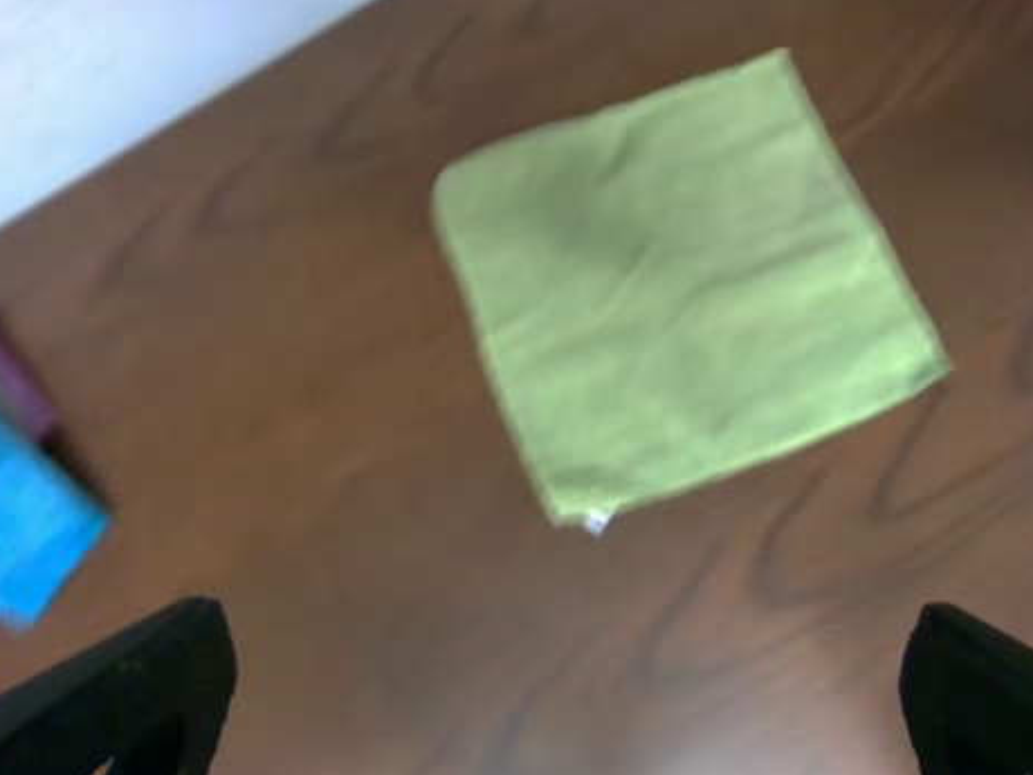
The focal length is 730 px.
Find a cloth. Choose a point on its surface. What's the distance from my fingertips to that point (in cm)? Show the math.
Where the fingertips would meet: at (551, 639), depth: about 9.5 cm
Cloth: at (701, 324), depth: about 53.5 cm
Ahead = object depth - fingertip depth = 53.5 - 9.5 = 44.0 cm
Right of the fingertips: about 10.5 cm
Down from the fingertips: about -7.5 cm
Straight-line distance = sqrt(ahead^2 + right^2 + down^2) = sqrt(44.0^2 + 10.5^2 + (-7.5)^2) = 45.9 cm
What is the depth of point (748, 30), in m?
0.59
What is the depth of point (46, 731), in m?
0.06
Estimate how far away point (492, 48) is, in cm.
60.8
